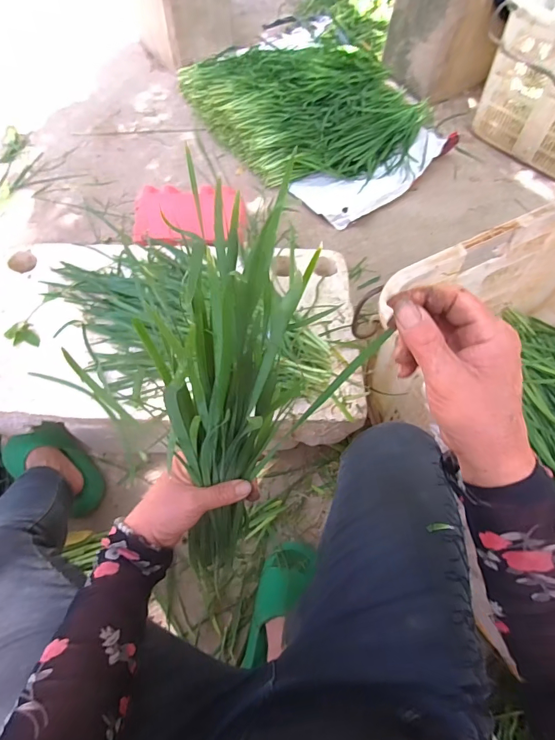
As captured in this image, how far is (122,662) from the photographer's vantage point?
325mm

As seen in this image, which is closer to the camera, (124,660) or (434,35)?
(124,660)

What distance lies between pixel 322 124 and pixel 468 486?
1182mm

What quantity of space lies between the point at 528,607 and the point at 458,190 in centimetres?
121.2

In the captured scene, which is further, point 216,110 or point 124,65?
point 124,65

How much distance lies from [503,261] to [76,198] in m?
1.14

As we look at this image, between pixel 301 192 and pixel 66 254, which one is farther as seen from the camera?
pixel 301 192

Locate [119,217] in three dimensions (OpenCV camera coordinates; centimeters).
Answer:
(-45.2, -43.6, 115.5)

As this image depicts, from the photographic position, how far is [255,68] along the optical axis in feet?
3.91

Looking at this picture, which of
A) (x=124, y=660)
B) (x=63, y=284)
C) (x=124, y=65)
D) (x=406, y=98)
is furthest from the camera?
(x=124, y=65)

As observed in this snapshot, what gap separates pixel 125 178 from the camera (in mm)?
1236

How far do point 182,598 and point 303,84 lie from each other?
1.34 m

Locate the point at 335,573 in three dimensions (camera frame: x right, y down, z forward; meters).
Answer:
(0.067, 0.236, 0.469)

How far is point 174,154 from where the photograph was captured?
1284mm

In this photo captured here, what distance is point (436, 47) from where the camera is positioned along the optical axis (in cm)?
120.0

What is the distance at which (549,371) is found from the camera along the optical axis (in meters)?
0.79

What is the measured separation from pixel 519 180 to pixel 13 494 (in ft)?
4.88

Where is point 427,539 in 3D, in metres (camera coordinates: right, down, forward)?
(0.167, 0.190, 0.452)

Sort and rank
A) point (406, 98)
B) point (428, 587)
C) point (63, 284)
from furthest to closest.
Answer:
point (406, 98), point (63, 284), point (428, 587)

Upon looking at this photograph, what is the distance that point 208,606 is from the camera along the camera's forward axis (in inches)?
28.05

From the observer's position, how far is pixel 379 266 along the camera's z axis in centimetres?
104.2

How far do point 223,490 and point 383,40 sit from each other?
1709 millimetres

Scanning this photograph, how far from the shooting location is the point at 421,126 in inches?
50.75
